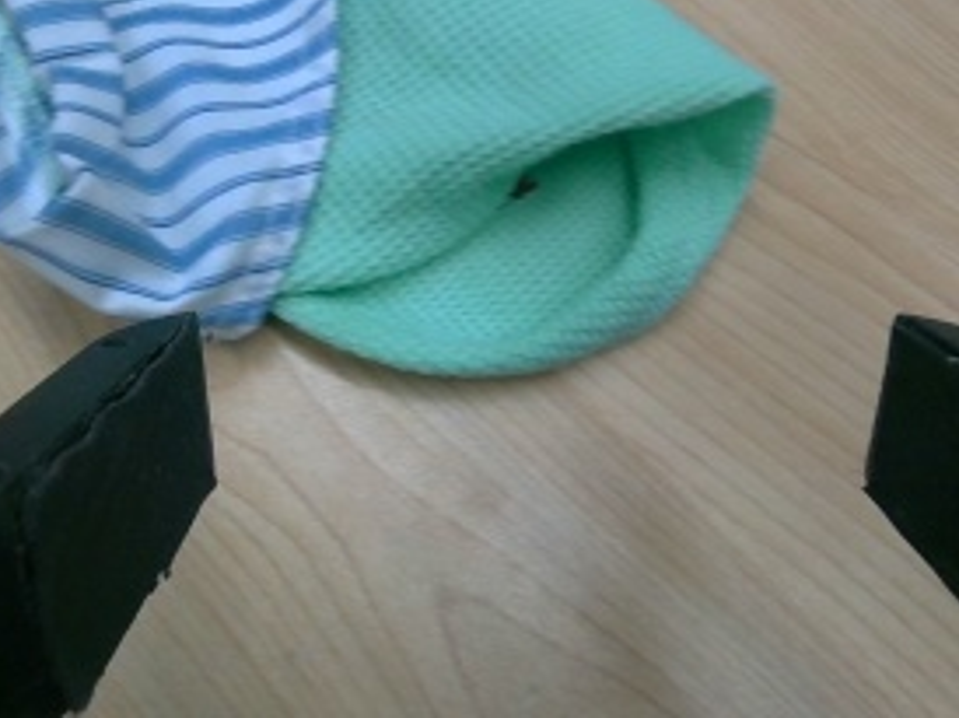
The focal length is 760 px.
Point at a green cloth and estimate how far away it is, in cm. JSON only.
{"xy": [533, 85], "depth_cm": 14.4}
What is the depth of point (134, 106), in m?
0.135
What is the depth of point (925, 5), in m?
0.205
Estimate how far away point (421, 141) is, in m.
0.142
